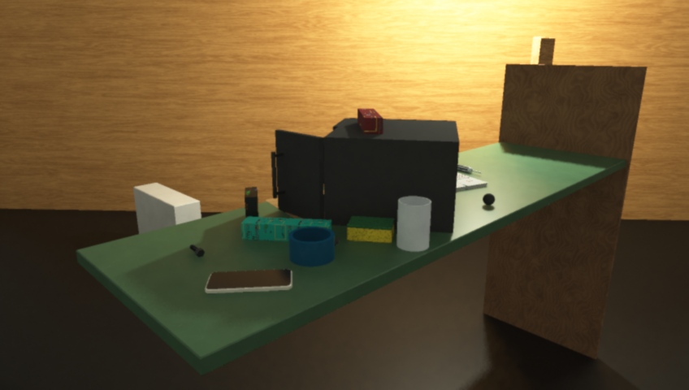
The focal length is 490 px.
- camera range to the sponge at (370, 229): 41 inches
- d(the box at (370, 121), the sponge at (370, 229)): 10 inches
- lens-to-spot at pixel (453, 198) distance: 43 inches
